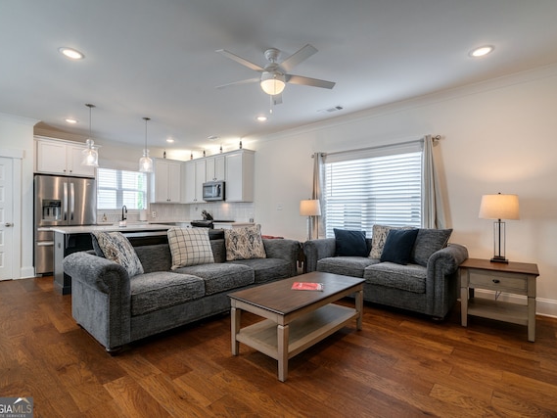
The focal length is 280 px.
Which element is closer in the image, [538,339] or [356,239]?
[538,339]

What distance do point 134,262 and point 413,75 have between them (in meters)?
3.57

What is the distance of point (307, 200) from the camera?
15.9ft

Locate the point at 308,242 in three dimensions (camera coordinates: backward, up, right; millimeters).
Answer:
(-3825, -448, 410)

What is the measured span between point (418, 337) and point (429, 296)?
1.55 ft

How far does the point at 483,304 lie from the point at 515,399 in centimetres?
135

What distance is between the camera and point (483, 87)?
3.35 m

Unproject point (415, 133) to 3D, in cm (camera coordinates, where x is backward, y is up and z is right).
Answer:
(-391, 104, 190)

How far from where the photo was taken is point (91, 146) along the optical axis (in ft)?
12.8

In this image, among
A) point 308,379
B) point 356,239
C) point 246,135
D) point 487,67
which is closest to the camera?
point 308,379

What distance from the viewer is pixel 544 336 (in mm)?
2540

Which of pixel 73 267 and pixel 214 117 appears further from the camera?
pixel 214 117

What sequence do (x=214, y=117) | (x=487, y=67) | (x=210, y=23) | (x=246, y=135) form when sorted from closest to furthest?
(x=210, y=23) < (x=487, y=67) < (x=214, y=117) < (x=246, y=135)

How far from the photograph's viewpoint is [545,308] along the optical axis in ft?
9.94

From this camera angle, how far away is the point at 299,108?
4.24 m

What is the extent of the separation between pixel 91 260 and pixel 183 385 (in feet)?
4.15

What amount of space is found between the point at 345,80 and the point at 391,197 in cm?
181

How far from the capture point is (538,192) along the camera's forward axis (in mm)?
3047

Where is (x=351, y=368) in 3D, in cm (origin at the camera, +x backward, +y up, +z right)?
(-204, -115, 53)

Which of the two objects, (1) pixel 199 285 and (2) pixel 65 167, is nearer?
(1) pixel 199 285

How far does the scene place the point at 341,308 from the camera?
2716 mm

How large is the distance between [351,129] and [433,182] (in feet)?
5.08

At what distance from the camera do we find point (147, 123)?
5.01 metres
